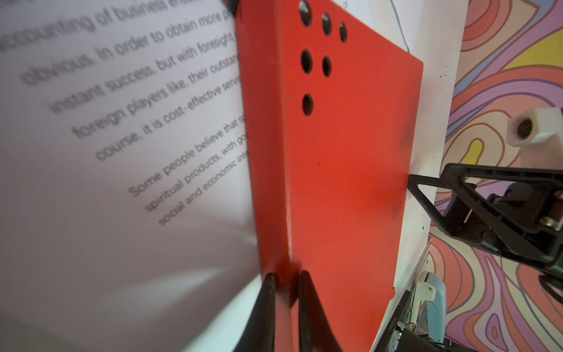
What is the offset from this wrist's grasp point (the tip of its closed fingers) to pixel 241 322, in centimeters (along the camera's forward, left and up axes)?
(0.5, 2.0, -1.9)

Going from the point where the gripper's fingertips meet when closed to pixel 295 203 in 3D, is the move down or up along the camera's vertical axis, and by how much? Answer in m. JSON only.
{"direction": "up", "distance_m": 0.039}

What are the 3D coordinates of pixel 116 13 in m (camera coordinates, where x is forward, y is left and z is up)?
(0.050, 0.043, 0.038)

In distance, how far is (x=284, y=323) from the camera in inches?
3.72

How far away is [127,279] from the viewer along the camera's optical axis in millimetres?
62

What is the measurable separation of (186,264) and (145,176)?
0.113 ft

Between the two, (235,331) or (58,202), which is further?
(235,331)

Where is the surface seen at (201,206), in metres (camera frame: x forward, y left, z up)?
(0.074, 0.031, -0.012)

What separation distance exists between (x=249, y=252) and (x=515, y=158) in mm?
582

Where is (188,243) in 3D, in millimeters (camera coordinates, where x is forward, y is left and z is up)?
(74, 35, -24)

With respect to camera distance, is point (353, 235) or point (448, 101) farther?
point (448, 101)

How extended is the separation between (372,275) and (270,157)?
174mm

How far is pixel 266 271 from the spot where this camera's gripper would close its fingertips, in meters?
0.01

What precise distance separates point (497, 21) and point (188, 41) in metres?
0.60

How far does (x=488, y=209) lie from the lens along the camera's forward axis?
0.17 meters

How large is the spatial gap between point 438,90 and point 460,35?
140 millimetres

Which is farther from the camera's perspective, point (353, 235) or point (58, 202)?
point (353, 235)

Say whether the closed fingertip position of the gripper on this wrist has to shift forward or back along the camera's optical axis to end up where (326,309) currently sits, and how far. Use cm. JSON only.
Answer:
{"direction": "forward", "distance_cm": 2.5}

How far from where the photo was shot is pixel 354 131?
0.383ft

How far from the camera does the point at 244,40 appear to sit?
0.07m

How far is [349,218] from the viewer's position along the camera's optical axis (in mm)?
128

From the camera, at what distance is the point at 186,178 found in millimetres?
69

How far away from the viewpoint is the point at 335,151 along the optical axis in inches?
4.05

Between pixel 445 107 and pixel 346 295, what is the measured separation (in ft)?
1.32

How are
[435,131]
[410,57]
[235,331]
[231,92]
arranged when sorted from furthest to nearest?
1. [435,131]
2. [410,57]
3. [235,331]
4. [231,92]

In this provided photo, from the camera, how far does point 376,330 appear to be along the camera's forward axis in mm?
240

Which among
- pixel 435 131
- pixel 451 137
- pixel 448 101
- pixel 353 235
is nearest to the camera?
pixel 353 235
